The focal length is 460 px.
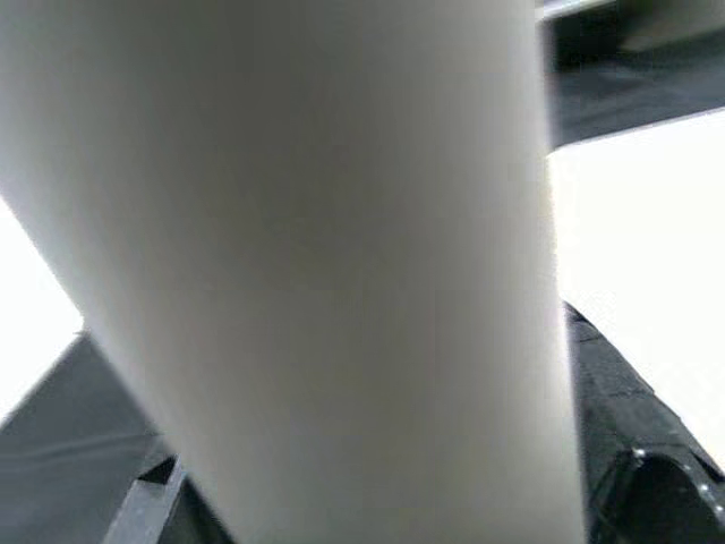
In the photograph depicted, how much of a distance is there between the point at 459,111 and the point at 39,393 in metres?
0.430

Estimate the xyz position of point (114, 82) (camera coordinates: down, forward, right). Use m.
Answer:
(-0.012, 0.029, -0.016)

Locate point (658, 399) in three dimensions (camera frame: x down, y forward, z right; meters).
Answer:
(0.018, 0.061, 0.039)

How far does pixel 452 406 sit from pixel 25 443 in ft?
1.210

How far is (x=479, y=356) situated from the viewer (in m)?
0.043

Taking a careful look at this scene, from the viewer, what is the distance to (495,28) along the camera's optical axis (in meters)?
0.033

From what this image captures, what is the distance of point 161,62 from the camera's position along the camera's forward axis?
2.8 centimetres

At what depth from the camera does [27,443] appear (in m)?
0.305

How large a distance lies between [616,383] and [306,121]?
5.5 cm

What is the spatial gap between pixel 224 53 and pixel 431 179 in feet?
0.053

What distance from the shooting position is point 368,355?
42 mm

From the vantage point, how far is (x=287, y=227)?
0.034 metres

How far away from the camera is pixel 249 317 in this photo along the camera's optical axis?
3.9 cm

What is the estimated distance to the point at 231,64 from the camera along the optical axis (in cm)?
2.9

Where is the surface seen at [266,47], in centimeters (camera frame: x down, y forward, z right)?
(-1.4, 2.8, -0.6)

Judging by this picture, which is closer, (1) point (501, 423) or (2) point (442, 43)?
(2) point (442, 43)

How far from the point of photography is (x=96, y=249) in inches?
1.44

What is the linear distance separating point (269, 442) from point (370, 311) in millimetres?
21
